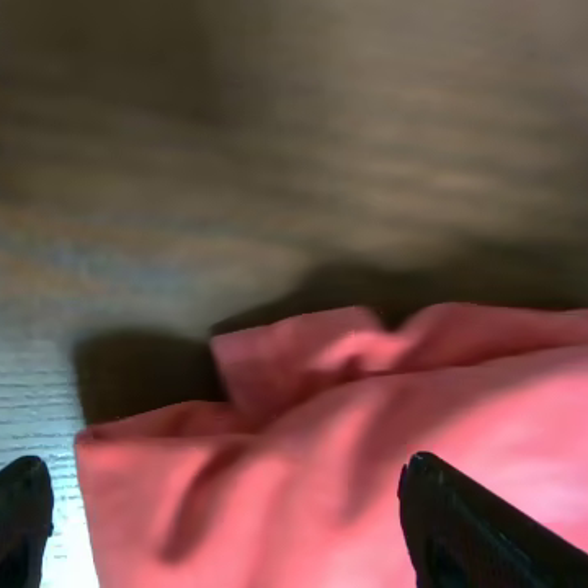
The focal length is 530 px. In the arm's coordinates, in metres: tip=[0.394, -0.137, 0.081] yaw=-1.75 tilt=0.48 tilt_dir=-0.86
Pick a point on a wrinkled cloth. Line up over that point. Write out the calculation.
Wrinkled cloth: at (580, 415)
Where the gripper would land: (143, 371)
Offset right in the picture ≈ 0.135 m
Offset up in the picture ≈ -0.011 m
Picture right, in the arm's axes = (cos(yaw), sin(yaw)) = (cos(-1.75), sin(-1.75)) = (-0.178, -0.984)
Picture up, in the arm's axes = (-sin(yaw), cos(yaw)) = (0.984, -0.178)
Move = offset right × picture right + offset up × picture up = 0.135 × (-0.178, -0.984) + (-0.011) × (0.984, -0.178) = (-0.035, -0.131) m
Goal = tip + move = (0.394, -0.137) + (-0.035, -0.131) = (0.359, -0.268) m
Length of the move = √((-0.035)² + (-0.131)²) = 0.136 m
Lined up to begin with (within 0.02 m)? 0.136 ≥ 0.02, so no
